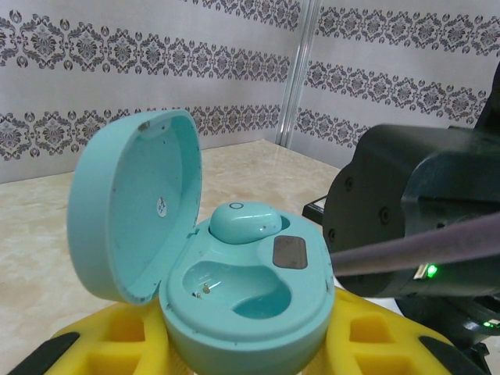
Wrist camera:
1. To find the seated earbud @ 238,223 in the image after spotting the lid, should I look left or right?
Right
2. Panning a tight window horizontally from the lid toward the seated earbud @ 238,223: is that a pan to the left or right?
Right
